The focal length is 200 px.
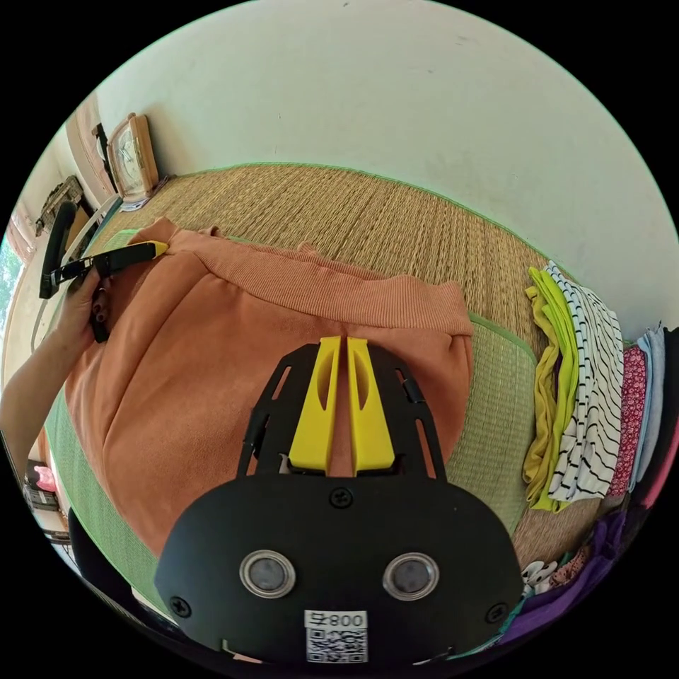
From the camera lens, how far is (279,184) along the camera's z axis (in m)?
0.304

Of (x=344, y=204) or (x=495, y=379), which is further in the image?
(x=344, y=204)

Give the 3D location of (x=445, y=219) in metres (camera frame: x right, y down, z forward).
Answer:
(0.180, -0.212, 0.277)

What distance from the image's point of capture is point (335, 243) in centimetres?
25.1

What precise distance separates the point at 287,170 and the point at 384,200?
0.773 feet

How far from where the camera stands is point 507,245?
268 mm

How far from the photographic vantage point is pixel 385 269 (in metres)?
0.238

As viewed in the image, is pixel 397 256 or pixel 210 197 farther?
pixel 210 197

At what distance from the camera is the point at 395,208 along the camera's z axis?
0.914 ft

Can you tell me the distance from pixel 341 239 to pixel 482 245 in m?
0.239

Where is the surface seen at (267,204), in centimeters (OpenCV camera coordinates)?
(-13.1, -24.2, 28.3)

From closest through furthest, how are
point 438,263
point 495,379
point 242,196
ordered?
point 495,379 → point 438,263 → point 242,196

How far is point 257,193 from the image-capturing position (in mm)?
299

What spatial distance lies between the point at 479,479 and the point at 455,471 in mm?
36

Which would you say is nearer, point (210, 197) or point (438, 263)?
point (438, 263)

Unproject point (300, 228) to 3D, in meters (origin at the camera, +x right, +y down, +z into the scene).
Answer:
(-0.061, -0.168, 0.262)

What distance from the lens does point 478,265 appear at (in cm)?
24.6

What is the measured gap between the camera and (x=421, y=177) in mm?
284

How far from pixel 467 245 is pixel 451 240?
0.030 m

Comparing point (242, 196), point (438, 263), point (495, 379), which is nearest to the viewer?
point (495, 379)

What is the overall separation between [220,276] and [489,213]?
48.1cm

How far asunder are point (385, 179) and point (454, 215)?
152 millimetres
